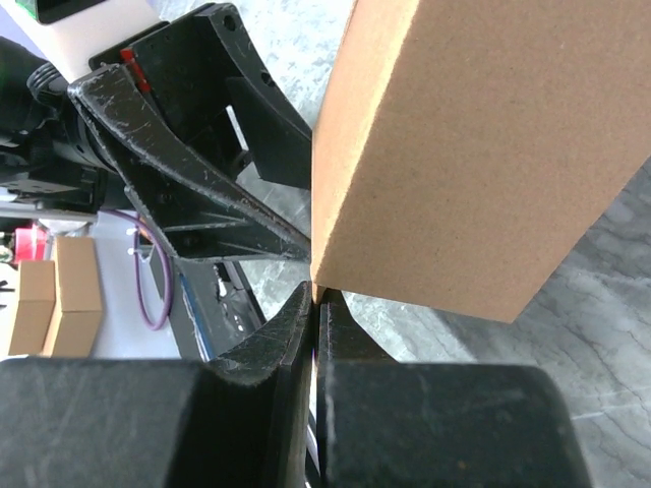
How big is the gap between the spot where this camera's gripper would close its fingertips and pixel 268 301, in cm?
16.9

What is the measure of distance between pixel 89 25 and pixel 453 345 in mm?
216

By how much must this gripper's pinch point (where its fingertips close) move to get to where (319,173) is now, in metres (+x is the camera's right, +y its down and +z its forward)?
(0.000, -0.044, 0.002)

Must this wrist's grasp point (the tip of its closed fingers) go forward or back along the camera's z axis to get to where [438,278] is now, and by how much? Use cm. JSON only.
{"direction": "back", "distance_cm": 4.1}

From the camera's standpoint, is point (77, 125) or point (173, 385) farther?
point (77, 125)

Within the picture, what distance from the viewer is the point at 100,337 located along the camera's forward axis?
2.323 ft

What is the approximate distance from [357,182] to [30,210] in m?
0.44

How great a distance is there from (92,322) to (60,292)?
0.07 meters

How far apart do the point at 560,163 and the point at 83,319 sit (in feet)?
2.55

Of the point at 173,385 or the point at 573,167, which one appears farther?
the point at 573,167

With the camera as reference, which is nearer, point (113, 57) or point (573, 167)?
point (573, 167)

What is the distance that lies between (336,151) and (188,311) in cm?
34.0

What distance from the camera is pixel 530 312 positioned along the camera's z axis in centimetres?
16.2

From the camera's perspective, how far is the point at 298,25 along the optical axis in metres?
0.30

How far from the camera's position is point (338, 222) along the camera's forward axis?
0.10 m

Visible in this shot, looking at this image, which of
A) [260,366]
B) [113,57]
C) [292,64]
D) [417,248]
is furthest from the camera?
[292,64]

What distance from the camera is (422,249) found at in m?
0.10

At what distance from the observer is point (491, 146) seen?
8.6cm

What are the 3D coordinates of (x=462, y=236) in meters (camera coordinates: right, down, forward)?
(0.032, -0.001, 0.100)

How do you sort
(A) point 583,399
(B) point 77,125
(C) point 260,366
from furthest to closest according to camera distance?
(B) point 77,125, (A) point 583,399, (C) point 260,366

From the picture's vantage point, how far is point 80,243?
0.76m

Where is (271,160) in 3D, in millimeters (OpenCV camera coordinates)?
(-37, -49, 241)

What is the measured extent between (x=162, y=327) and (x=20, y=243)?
1.00m

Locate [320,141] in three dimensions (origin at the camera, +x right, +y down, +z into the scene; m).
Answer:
(-0.005, -0.042, 0.167)

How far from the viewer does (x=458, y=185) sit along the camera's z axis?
3.60 inches

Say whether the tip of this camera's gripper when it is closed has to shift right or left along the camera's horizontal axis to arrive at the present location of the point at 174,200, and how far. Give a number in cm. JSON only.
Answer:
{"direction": "left", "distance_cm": 7.5}

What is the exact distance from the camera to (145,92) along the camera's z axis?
0.622 ft
